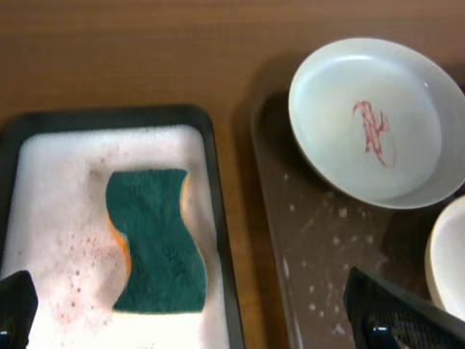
In this image, the white plate at (384, 125) sits on the gripper's right.
Ignoring sideways offset, the white plate at (384, 125) is ahead of the fingertips along the gripper's pointing direction by 246mm.
